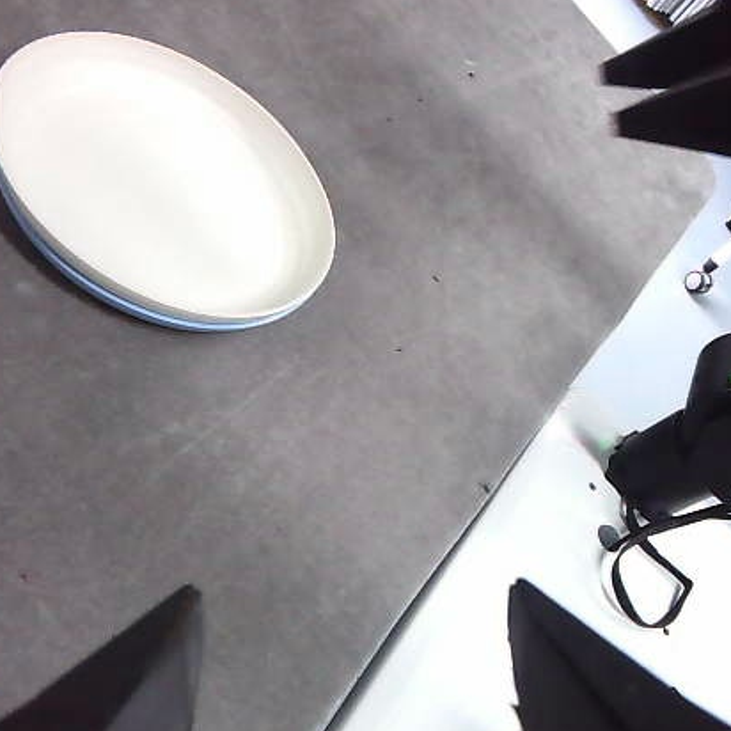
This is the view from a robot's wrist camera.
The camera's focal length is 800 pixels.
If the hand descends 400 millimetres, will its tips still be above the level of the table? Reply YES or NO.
NO
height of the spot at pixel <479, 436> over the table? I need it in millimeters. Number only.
0
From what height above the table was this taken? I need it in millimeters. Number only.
367
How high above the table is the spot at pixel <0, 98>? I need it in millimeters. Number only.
23
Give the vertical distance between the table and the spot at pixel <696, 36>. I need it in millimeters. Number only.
242
